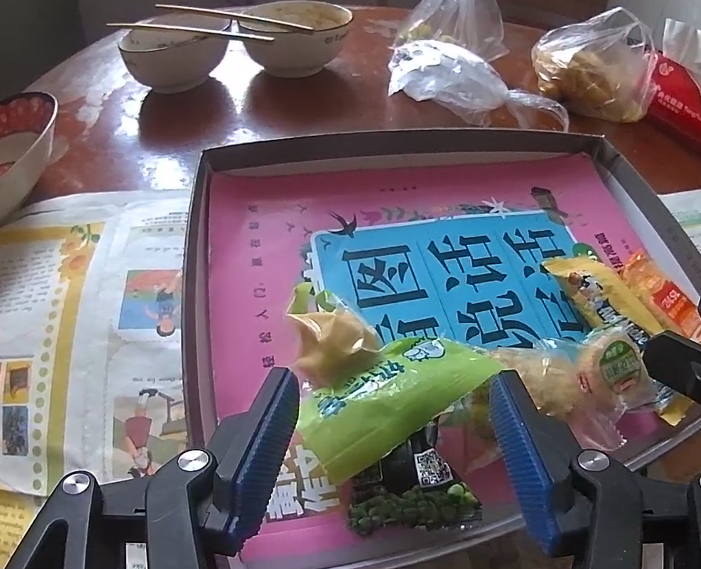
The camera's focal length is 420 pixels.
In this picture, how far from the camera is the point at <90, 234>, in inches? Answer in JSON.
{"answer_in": 9.6}
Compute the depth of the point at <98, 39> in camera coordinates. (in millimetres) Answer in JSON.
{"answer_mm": 935}
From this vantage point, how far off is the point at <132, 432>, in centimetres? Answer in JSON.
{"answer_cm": 17.3}
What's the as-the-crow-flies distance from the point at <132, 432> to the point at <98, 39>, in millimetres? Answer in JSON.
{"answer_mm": 1274}
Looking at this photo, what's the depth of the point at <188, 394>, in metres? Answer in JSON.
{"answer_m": 0.148}
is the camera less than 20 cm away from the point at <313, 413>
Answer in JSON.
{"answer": true}
